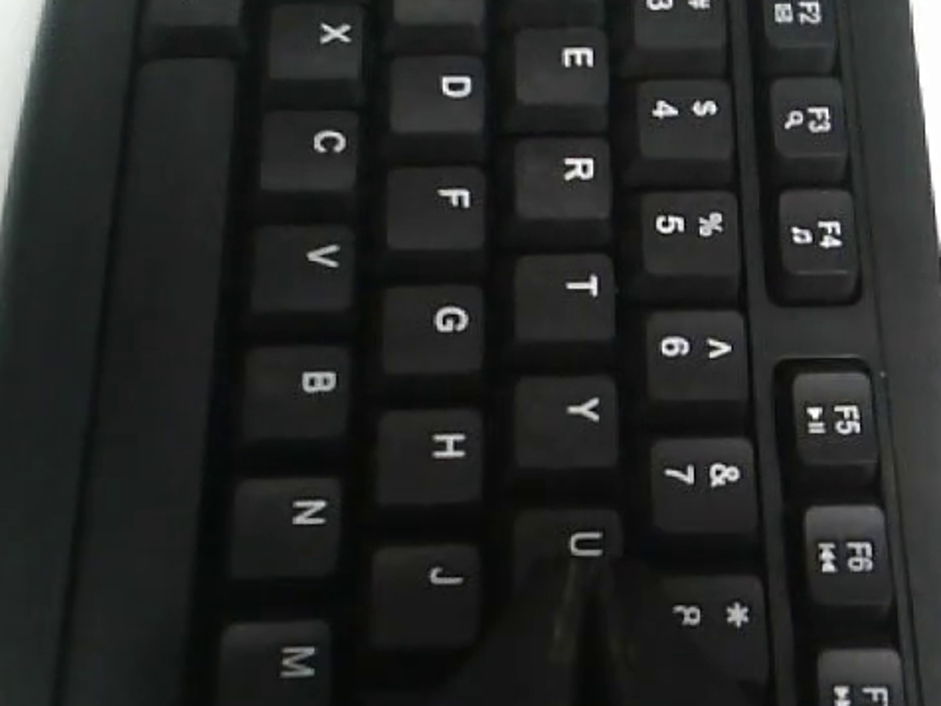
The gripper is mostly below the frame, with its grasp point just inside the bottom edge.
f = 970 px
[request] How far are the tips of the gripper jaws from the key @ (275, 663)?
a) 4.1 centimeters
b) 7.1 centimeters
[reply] a)
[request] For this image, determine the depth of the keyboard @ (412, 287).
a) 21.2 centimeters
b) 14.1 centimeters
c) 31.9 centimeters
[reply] b)
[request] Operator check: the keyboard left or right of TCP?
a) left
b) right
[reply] a)
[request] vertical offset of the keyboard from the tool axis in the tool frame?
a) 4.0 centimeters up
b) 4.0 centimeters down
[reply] a)
